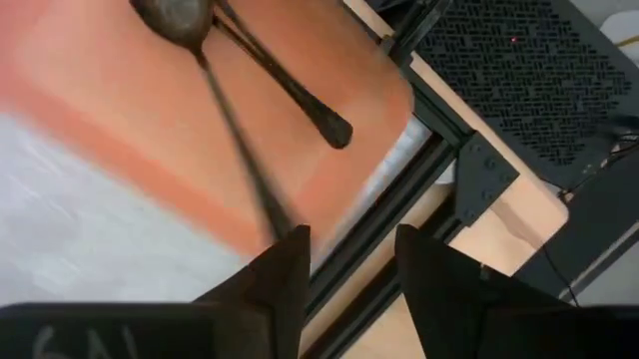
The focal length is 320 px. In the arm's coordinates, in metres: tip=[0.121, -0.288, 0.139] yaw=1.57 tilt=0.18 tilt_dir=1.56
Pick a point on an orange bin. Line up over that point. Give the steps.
Orange bin: at (105, 85)
Going straight down, the gripper lands at: (302, 141)
Offset right in the picture ≈ -0.126 m
Offset up in the picture ≈ 0.041 m
Picture right, in the arm's axes = (cos(yaw), sin(yaw)) = (cos(1.57), sin(1.57)) = (0.001, 1.000)
Picture up, in the arm's axes = (-sin(yaw), cos(yaw)) = (-1.000, 0.001)
Move = offset right · picture right + offset up · picture up = -0.126 · (0.001, 1.000) + 0.041 · (-1.000, 0.001) = (-0.041, -0.126) m
New position = tip + move = (0.121, -0.288) + (-0.041, -0.126) = (0.080, -0.414) m
Distance to move = √((-0.041)² + (-0.126)²) = 0.133 m
Lined up to begin with (within 0.02 m)? 0.133 ≥ 0.02, so no
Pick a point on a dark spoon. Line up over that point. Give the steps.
Dark spoon: at (176, 18)
Going straight down, the gripper lands at: (302, 141)
Offset right in the picture ≈ -0.073 m
Offset up in the picture ≈ 0.078 m
Picture right, in the arm's axes = (cos(yaw), sin(yaw)) = (cos(1.57), sin(1.57)) = (0.001, 1.000)
Picture up, in the arm's axes = (-sin(yaw), cos(yaw)) = (-1.000, 0.001)
Move = offset right · picture right + offset up · picture up = -0.073 · (0.001, 1.000) + 0.078 · (-1.000, 0.001) = (-0.078, -0.073) m
New position = tip + move = (0.121, -0.288) + (-0.078, -0.073) = (0.043, -0.361) m
Distance to move = √((-0.078)² + (-0.073)²) = 0.107 m
Lined up to begin with (within 0.02 m)? 0.107 ≥ 0.02, so no
